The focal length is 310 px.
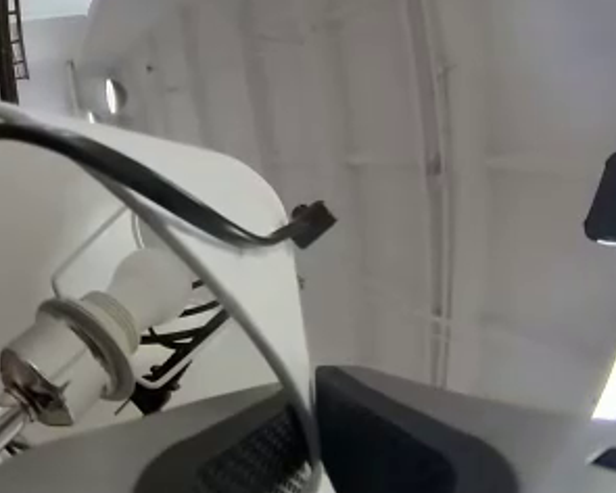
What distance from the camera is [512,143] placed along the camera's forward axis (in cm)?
183.8

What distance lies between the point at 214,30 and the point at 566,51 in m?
3.209

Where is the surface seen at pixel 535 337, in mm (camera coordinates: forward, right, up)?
(2213, 1820, -755)

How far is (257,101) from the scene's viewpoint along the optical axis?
299.6cm

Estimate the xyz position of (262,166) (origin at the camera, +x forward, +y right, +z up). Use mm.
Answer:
(3375, -506, 889)

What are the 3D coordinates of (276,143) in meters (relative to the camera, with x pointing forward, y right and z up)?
(3.182, -0.326, 1.089)

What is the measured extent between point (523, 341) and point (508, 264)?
2.317 feet

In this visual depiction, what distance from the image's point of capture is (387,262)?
9.567 feet

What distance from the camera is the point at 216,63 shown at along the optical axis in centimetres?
306.5

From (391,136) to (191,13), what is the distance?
2.738 meters

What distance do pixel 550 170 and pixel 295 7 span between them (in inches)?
94.63

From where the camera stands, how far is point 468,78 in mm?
1840

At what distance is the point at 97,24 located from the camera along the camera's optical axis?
12.747 feet

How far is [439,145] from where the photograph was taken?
2154 mm

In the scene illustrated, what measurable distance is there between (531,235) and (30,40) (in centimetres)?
724.0

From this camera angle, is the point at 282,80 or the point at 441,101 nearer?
the point at 441,101

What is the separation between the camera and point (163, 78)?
3.658m

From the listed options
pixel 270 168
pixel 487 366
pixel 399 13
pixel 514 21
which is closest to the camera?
pixel 514 21

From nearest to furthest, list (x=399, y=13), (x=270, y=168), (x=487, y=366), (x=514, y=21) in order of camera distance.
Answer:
(x=514, y=21) → (x=399, y=13) → (x=487, y=366) → (x=270, y=168)

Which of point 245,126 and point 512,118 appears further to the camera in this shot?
point 245,126

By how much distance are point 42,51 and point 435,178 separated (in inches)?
249.26

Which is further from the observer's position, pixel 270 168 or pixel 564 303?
pixel 270 168

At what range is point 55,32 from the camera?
3.718 meters
